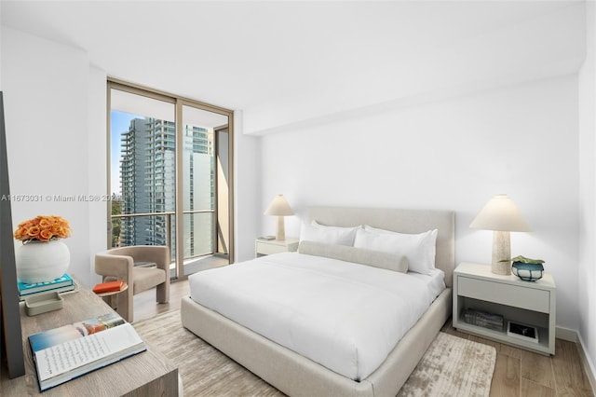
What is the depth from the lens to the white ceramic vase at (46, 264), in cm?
161.1
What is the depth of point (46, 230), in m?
1.642
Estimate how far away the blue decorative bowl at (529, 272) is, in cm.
230.7
